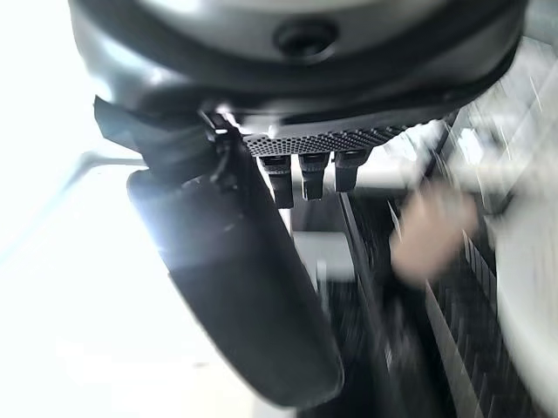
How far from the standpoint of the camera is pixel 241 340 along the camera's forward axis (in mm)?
71

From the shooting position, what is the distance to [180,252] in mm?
62

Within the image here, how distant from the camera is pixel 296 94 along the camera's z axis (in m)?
0.05

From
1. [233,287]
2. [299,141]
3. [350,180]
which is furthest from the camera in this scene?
[350,180]

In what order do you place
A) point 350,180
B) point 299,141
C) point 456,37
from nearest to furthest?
1. point 456,37
2. point 299,141
3. point 350,180

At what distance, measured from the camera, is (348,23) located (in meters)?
0.04

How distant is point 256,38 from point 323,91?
14 millimetres

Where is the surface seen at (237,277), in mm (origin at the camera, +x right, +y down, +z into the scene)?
(-10, 14, 64)

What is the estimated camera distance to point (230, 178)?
0.06m

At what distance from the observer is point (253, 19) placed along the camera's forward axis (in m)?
0.04

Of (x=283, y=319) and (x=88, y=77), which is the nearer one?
(x=88, y=77)

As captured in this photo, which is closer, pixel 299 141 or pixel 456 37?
pixel 456 37

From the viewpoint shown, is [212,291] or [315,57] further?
[212,291]

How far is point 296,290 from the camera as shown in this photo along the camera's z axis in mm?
70

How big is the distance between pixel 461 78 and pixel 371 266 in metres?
0.41

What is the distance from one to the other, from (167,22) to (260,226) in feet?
0.13

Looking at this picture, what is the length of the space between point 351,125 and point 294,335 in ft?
0.18

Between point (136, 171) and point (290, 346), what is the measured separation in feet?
0.20

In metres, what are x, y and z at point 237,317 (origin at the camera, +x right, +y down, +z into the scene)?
(-0.011, 0.026, 0.068)

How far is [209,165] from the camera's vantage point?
0.185ft

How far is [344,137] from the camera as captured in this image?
0.08 m

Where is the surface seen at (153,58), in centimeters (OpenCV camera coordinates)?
(-2.0, -2.6, 4.3)
